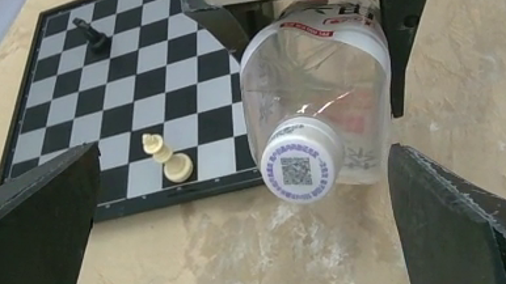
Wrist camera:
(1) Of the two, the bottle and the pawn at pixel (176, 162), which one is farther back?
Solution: pawn
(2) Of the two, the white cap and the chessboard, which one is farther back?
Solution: chessboard
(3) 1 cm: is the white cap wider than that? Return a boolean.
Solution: True
